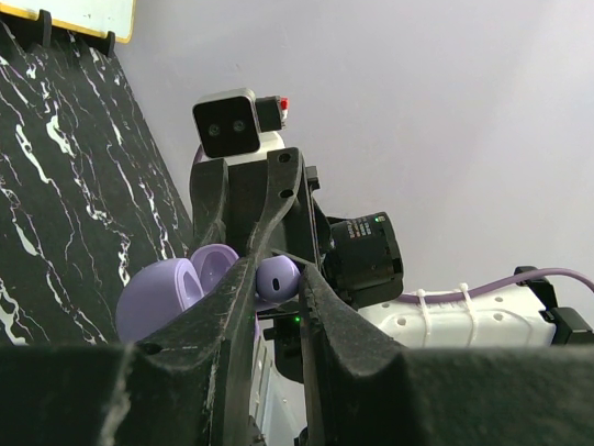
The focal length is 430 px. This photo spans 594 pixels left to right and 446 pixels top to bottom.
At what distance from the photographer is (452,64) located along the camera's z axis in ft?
2.070

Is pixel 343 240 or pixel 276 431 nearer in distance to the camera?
pixel 343 240

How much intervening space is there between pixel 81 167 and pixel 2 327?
0.197 m

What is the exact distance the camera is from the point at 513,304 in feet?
1.270

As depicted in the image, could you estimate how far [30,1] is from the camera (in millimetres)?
360

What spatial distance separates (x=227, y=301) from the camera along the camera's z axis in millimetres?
102

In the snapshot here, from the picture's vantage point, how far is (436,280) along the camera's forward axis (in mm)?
733

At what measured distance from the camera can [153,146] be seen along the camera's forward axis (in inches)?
24.34

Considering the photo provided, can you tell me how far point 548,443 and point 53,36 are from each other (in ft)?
1.786

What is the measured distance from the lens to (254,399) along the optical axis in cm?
65.7

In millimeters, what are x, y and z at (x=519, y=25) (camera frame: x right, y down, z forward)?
(316, -279, 611)

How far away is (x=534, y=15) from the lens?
60.6cm

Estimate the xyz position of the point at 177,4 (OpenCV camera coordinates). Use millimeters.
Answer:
(-176, -321, 620)

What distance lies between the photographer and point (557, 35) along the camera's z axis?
612 millimetres

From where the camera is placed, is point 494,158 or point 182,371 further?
point 494,158

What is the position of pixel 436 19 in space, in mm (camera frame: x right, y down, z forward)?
(199, -292, 615)

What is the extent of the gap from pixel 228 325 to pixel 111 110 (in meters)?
0.515

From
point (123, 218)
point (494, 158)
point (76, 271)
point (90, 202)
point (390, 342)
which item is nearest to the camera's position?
point (390, 342)

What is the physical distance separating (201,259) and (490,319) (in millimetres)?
300

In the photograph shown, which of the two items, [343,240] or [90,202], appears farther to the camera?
[90,202]

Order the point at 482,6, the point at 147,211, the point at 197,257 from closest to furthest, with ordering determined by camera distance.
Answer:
the point at 197,257
the point at 147,211
the point at 482,6

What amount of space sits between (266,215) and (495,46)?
56.0cm

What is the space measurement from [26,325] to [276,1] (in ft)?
1.755
